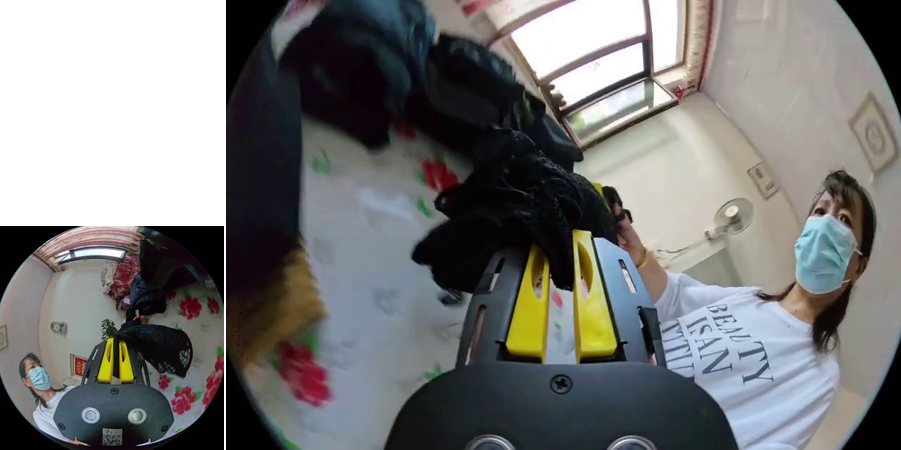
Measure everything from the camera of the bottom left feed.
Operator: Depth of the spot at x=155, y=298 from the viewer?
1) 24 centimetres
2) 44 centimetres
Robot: 2)
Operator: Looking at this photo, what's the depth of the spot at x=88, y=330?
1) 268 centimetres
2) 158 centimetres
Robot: 2)
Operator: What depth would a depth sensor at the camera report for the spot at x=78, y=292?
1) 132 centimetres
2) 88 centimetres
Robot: 1)
